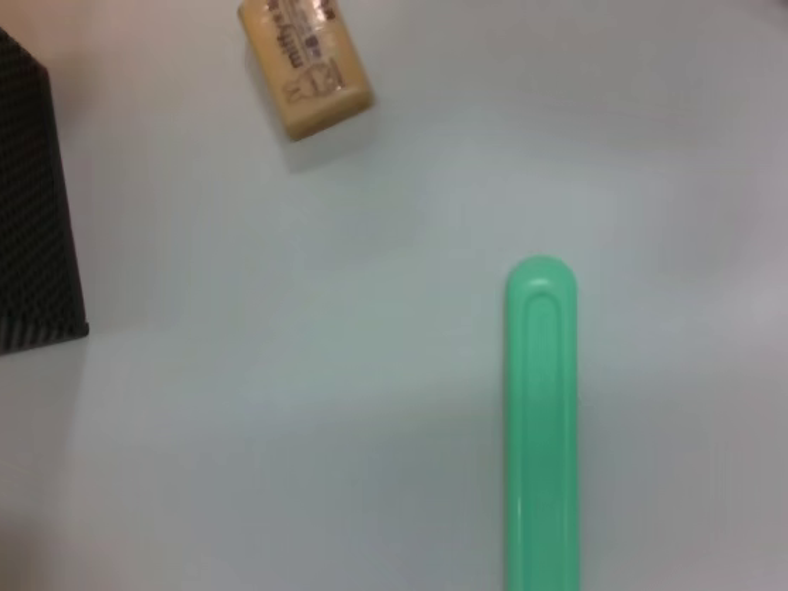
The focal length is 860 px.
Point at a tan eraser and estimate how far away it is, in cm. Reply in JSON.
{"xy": [302, 43], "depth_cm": 20.0}
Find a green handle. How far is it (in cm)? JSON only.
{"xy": [541, 304], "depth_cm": 19.6}
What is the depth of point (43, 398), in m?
0.214
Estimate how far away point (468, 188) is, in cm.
20.4
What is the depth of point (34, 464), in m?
0.213
